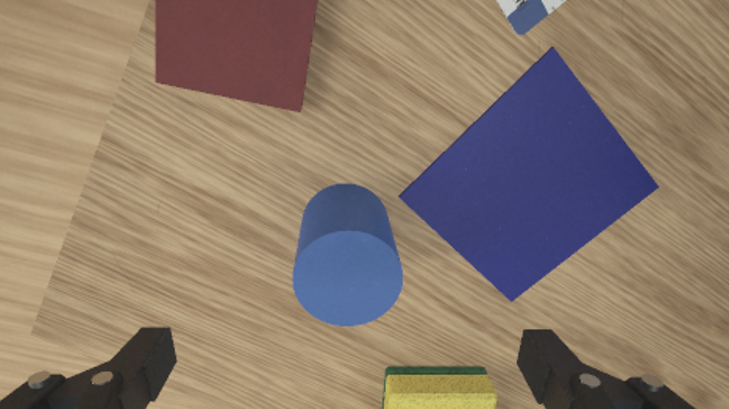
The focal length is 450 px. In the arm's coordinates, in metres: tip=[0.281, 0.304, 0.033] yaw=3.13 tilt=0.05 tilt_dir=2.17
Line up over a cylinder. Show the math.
Cylinder: at (347, 258)
Where the gripper would land: (344, 276)
Offset right in the picture ≈ 0.001 m
Offset up in the picture ≈ 0.008 m
Picture right, in the arm's axes = (cos(yaw), sin(yaw)) = (cos(3.13), sin(3.13)) = (-1.000, 0.012)
Picture up, in the arm's axes = (-sin(yaw), cos(yaw)) = (-0.012, -1.000)
Move = offset right × picture right + offset up × picture up = 0.001 × (-1.000, 0.012) + 0.008 × (-0.012, -1.000) = (-0.001, -0.008) m
New position = tip + move = (0.281, 0.304) + (-0.001, -0.008) = (0.280, 0.296) m
Length of the move = √((-0.001)² + (-0.008)²) = 0.008 m
Already lined up (within 0.02 m)? 0.008 < 0.02, so yes
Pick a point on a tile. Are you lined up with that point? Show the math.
Tile: at (529, 180)
Where the gripper would land: (344, 276)
Offset right in the picture ≈ 0.088 m
Offset up in the picture ≈ 0.022 m
Picture right, in the arm's axes = (cos(yaw), sin(yaw)) = (cos(3.13), sin(3.13)) = (-1.000, 0.012)
Picture up, in the arm's axes = (-sin(yaw), cos(yaw)) = (-0.012, -1.000)
Move = offset right × picture right + offset up × picture up = 0.088 × (-1.000, 0.012) + 0.022 × (-0.012, -1.000) = (-0.088, -0.021) m
New position = tip + move = (0.281, 0.304) + (-0.088, -0.021) = (0.193, 0.283) m
Length of the move = √((-0.088)² + (-0.021)²) = 0.090 m
Lined up (within 0.02 m)? 0.090 ≥ 0.02, so no
